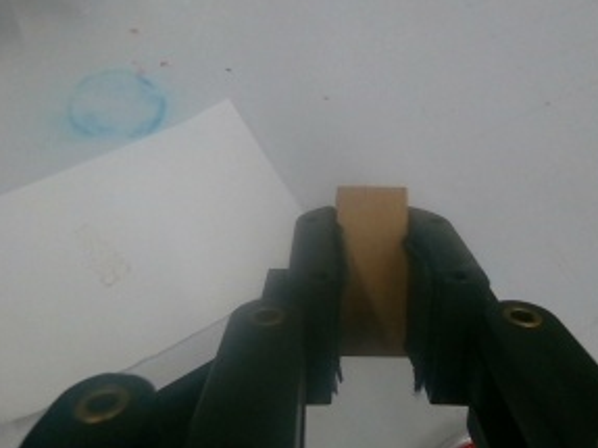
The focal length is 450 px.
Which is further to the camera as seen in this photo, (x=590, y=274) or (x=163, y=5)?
(x=163, y=5)

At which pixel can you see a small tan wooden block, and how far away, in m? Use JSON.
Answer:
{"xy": [371, 242], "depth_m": 0.098}

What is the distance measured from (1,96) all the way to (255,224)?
0.476 feet

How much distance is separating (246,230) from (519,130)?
0.17 metres

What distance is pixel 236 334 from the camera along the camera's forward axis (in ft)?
0.23

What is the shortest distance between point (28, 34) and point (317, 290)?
260mm

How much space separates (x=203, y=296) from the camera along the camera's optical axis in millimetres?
206

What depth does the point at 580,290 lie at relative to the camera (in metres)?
0.22

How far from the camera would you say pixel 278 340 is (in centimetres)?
6.8

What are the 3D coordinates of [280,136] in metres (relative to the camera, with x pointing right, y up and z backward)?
(-0.009, 0.047, -0.245)

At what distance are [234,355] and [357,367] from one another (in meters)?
0.14

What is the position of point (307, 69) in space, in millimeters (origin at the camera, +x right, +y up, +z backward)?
(5, 90, -265)

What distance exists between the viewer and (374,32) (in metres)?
0.28

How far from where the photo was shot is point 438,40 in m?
0.29

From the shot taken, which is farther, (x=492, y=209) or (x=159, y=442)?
(x=492, y=209)

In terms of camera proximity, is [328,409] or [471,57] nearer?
[328,409]

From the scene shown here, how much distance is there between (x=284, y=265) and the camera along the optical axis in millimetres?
215

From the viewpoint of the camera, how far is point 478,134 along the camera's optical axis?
0.26 meters
